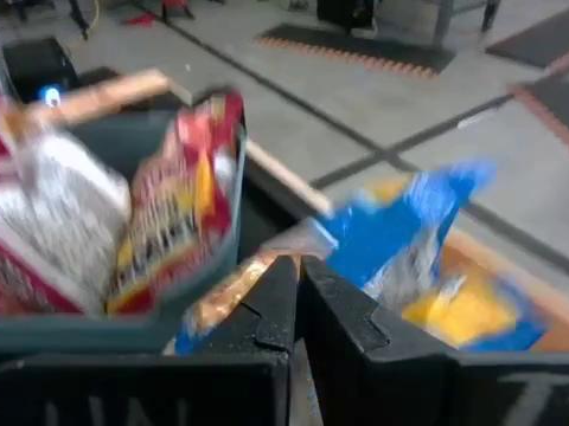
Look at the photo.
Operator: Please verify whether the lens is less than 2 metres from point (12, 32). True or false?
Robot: False.
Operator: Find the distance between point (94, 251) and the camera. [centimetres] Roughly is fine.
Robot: ~20 centimetres.
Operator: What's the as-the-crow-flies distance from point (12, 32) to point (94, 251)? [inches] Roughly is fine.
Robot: ~168 inches.
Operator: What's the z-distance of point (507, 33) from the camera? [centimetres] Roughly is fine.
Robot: ~285 centimetres.
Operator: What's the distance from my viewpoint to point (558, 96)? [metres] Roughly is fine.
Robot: ~2.15 metres.
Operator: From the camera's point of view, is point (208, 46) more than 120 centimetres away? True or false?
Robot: True.
